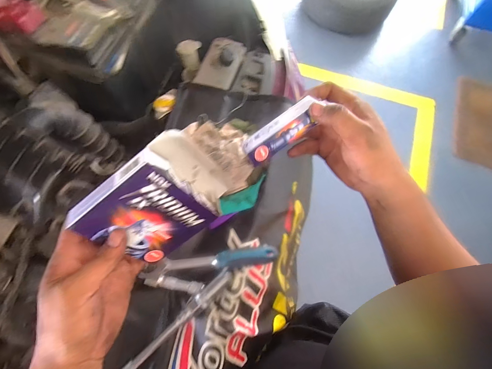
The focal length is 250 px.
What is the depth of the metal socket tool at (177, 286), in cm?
34.9
